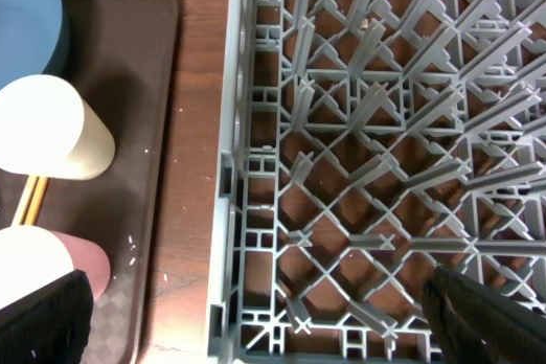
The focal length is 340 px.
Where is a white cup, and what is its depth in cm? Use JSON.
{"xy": [45, 135], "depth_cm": 24.3}
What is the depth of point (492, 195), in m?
0.299
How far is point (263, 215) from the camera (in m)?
0.306
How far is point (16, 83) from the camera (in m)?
0.251
